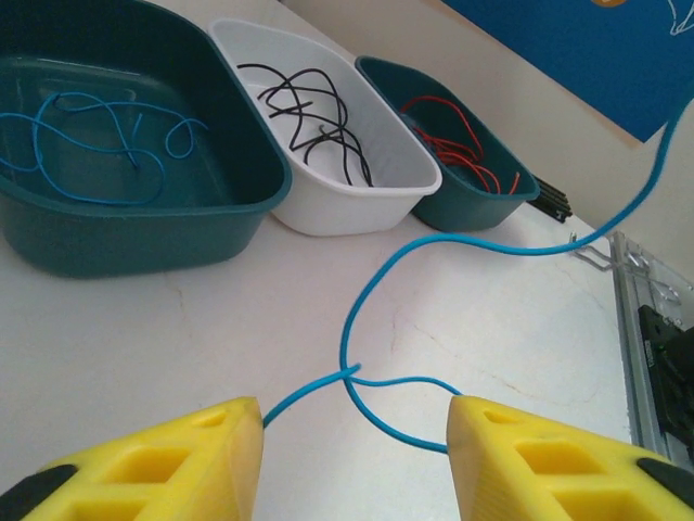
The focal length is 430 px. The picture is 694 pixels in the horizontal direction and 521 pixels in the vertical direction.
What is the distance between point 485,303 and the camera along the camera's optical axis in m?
0.39

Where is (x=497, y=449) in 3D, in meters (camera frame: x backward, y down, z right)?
(-0.067, 0.030, 0.024)

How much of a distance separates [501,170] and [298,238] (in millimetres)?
295

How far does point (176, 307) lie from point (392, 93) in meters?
0.43

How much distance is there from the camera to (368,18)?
0.72m

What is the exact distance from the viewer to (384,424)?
0.26 metres

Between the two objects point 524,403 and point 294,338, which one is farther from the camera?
point 524,403

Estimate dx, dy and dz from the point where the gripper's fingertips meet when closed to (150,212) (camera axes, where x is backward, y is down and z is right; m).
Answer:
(-0.110, -0.058, -0.096)

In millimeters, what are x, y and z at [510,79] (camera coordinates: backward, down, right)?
(-673, -286, 258)

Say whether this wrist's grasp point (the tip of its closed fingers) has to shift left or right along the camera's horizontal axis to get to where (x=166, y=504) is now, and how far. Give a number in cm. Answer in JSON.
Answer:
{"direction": "left", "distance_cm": 2.5}

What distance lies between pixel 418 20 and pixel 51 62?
549 mm

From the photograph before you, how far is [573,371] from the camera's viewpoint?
386mm

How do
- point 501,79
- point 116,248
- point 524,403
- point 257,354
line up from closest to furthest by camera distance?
1. point 116,248
2. point 257,354
3. point 524,403
4. point 501,79

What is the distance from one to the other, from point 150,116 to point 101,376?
0.23 m

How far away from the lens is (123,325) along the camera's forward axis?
0.23 metres

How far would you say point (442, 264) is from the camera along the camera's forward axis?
40.5 cm

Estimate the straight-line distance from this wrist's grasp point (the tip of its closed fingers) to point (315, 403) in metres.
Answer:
0.17

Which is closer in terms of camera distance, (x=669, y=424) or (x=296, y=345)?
(x=296, y=345)

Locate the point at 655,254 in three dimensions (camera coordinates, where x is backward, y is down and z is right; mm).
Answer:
(-706, -9, 515)

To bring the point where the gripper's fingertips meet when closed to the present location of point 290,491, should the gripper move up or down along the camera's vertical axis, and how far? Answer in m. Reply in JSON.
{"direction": "down", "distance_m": 0.081}

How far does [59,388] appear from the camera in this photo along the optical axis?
0.643 ft

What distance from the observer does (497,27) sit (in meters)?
0.65

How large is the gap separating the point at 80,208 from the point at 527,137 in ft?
2.24

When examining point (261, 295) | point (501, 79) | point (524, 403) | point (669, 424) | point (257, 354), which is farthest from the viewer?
point (501, 79)

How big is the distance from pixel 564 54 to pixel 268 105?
47.3 cm

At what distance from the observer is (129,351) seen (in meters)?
0.22
